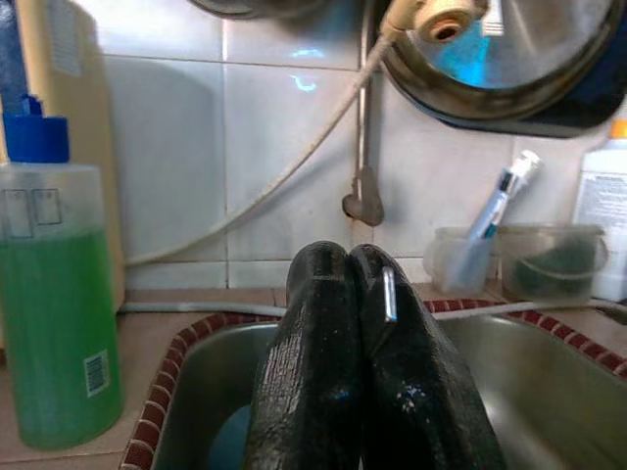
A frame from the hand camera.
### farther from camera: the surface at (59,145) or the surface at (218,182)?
The surface at (218,182), by depth.

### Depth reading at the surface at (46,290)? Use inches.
That's 8.7 inches.

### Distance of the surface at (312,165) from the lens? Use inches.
The depth is 19.5 inches.

